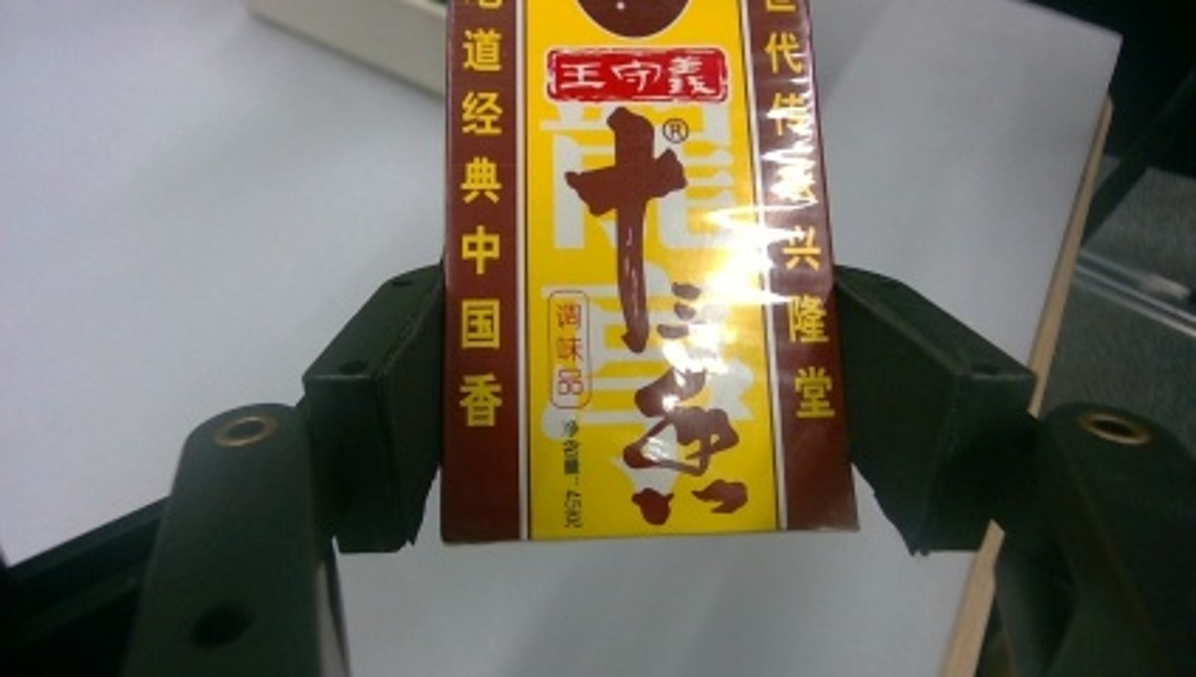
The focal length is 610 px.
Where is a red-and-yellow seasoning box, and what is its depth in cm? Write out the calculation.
Location: (644, 416)
Endpoints: (447, 270), (830, 270)
Size in pixels = 830 - 447 = 383 px
True size ≈ 5.3 cm
Distance = focal length × true size / size in pixels = 610 × 5.3 / 383 = 8.4 cm
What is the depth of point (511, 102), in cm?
8.9
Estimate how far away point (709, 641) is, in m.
0.161
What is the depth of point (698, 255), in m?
0.085
